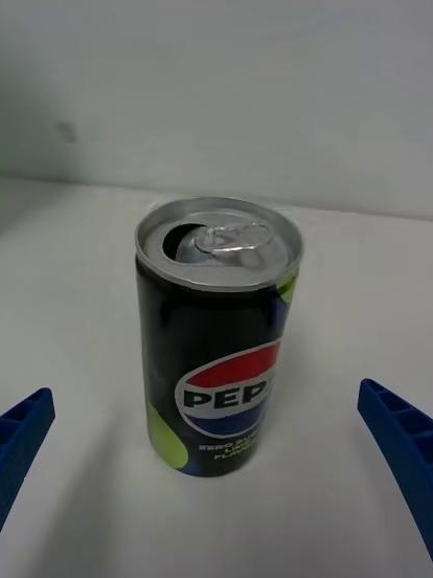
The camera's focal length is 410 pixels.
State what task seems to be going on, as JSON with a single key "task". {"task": "reaching to grasp a drink can"}
is pixel <309, 286> further away than 60 centimetres from cam No.
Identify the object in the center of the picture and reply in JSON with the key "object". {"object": "Pepsi soda can"}
I need to know which is nearer the camera, pixel <299, 315> or pixel <166, 377>. pixel <166, 377>
Which is closer: pixel <229, 168>, pixel <197, 210>? pixel <197, 210>
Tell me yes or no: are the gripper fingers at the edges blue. Yes, they are blue.
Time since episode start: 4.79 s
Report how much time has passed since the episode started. 4.79 s
From the viewpoint of this shot, is the aluminum can at <218, 333> under 20 centimetres away? Yes.
